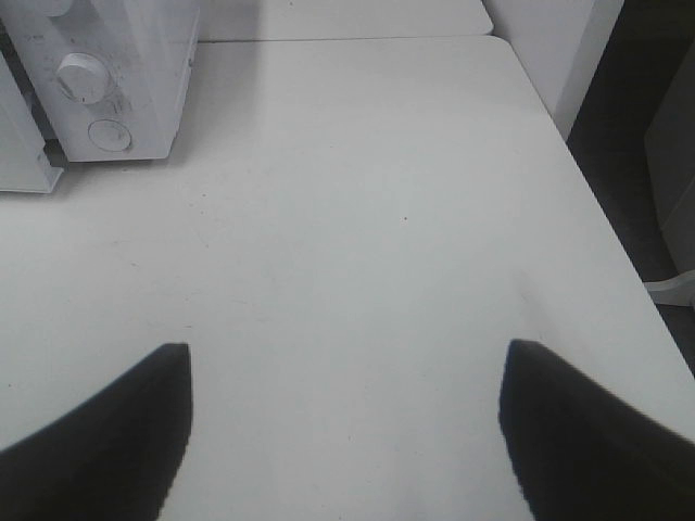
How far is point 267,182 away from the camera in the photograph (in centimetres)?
51.9

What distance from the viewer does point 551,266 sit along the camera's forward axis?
1.495 feet

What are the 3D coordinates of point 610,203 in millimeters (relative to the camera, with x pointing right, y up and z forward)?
(725, 99, 1503)

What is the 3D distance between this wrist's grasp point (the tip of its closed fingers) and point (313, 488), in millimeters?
248

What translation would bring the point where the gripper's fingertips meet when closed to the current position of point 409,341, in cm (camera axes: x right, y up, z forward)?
(4.7, -4.5, 28.4)

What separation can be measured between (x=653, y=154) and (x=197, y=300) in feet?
5.075

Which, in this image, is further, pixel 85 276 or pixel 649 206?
pixel 649 206

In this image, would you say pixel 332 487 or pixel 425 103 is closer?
pixel 332 487

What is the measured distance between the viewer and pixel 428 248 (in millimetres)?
467

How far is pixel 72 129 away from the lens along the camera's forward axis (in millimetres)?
483

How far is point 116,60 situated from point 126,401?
41.3cm

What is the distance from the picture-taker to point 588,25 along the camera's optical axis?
1.689ft

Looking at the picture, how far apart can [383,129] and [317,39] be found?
0.654 feet

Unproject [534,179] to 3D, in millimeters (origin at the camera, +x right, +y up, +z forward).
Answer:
(182, 58, 527)

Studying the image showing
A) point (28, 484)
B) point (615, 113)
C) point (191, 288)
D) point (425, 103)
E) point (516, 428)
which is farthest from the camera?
point (615, 113)

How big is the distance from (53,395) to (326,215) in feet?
0.824

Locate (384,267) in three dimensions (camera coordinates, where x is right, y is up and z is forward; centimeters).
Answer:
(3.2, -2.3, 45.2)

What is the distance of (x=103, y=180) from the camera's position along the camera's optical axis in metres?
0.518

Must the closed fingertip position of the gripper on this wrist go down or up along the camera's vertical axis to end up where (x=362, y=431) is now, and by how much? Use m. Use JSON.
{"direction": "down", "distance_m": 0.095}

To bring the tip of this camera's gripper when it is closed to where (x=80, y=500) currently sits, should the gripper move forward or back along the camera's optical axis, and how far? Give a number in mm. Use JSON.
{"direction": "back", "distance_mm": 49}

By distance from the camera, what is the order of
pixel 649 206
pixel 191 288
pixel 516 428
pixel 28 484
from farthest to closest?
pixel 649 206 > pixel 191 288 > pixel 516 428 > pixel 28 484

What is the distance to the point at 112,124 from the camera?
1.579ft

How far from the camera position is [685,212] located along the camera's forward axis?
4.379ft

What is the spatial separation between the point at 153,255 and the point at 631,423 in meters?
0.427

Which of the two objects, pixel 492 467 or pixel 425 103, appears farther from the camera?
pixel 425 103

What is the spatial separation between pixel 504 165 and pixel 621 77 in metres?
1.673

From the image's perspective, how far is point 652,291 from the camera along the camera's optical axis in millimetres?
1263
